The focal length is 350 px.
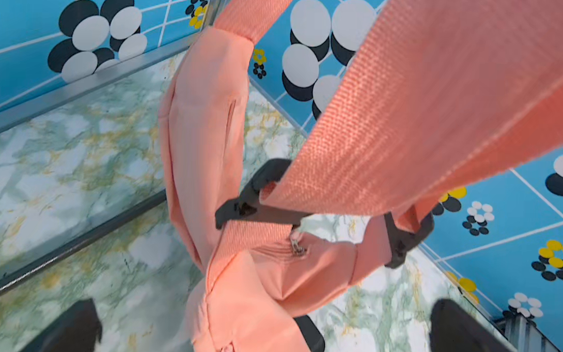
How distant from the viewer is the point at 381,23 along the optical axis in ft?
0.30

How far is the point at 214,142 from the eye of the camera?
0.25m

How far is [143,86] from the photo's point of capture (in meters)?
0.52

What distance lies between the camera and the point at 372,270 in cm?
27.8

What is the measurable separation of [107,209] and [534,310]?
67.8 cm

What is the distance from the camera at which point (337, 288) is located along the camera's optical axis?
0.30 metres

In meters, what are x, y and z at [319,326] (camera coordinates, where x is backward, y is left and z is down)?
(-0.480, -0.046, 0.175)

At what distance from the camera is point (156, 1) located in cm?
50.0

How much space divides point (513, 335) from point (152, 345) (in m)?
0.57

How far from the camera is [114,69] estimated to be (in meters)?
0.51

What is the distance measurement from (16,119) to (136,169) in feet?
0.53

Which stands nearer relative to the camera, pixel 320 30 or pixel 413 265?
pixel 320 30

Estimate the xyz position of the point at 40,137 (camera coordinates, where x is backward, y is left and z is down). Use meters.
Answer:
(-0.412, 0.303, -0.046)

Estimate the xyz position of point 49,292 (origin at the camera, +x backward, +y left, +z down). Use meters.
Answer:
(-0.355, 0.236, 0.108)

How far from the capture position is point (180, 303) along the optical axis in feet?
1.35

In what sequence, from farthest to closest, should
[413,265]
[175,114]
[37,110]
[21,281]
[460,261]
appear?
[460,261] > [413,265] > [37,110] > [21,281] > [175,114]

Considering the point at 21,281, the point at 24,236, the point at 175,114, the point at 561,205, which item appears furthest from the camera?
the point at 561,205

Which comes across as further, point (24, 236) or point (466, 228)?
point (466, 228)

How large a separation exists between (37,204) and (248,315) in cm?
28.1

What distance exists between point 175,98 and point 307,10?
389 mm

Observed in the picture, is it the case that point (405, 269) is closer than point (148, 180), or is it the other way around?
point (148, 180)

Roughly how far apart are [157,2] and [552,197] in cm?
63.6

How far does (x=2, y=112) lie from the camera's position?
41.3 centimetres
